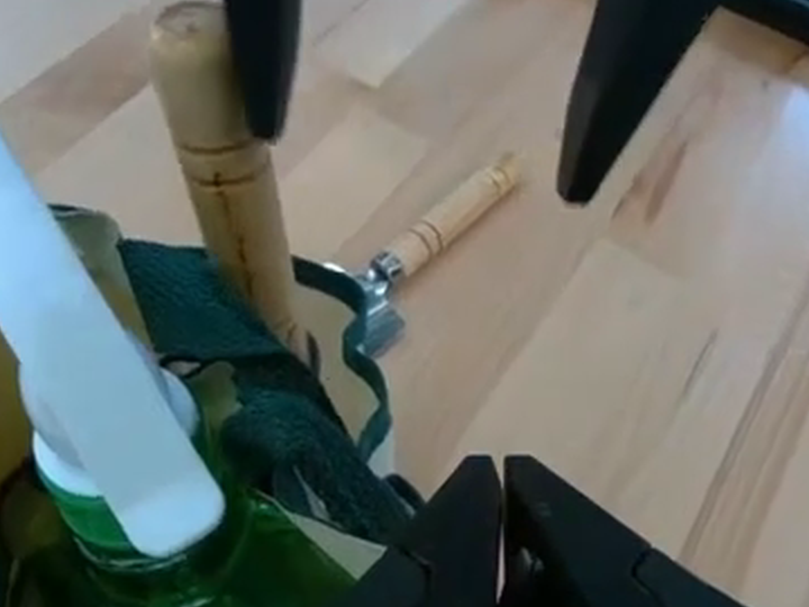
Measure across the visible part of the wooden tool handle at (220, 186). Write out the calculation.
Physical size ≈ 1.5 cm
Endpoints: (190, 196), (272, 171)
Size in pixels = √((272 - 190)² + (196 - 171)²) = 86 px
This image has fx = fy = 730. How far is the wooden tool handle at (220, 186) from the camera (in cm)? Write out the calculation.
Depth = focal length × physical size / size in pixels = 730 × 1.5 / 86 = 12.7 cm
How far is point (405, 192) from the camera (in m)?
0.351
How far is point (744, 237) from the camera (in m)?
0.357
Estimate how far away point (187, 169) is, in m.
0.124
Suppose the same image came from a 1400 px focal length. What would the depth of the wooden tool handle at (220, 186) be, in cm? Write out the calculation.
Depth = focal length × physical size / size in pixels = 1400 × 1.5 / 86 = 24.4 cm
